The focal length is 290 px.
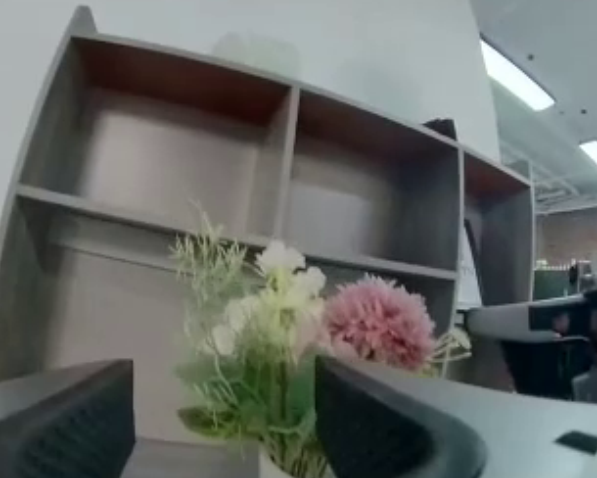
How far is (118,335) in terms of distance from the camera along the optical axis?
1.267ft

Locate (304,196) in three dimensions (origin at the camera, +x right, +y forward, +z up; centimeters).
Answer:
(1.2, 52.7, 7.5)

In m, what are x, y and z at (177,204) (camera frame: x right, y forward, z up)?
(-0.188, 0.433, 0.053)

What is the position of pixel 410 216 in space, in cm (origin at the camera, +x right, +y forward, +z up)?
(22.0, 58.5, 4.2)

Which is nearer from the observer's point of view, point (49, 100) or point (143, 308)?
point (49, 100)

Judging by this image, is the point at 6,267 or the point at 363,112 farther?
the point at 363,112

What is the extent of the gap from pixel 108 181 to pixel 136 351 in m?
0.27

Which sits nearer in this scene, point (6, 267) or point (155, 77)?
point (6, 267)

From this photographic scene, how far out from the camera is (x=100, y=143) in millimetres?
388

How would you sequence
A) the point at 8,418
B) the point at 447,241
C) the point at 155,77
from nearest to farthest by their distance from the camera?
1. the point at 8,418
2. the point at 155,77
3. the point at 447,241

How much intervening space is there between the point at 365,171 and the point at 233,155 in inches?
10.31

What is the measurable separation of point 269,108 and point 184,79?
0.446 feet

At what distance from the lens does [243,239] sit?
1.113 ft

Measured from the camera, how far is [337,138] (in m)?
0.52

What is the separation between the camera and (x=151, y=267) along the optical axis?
0.41m

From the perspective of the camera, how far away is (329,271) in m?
0.52

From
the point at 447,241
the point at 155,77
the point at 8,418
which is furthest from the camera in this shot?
the point at 447,241

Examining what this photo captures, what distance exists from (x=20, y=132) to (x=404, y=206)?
71.6 cm

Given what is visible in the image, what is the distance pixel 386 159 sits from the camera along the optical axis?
1.907 feet

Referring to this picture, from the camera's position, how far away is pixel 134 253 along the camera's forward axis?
0.40 metres

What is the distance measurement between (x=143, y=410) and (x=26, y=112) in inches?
20.89

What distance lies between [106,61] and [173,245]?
29.5 centimetres

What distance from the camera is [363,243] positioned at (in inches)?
22.46
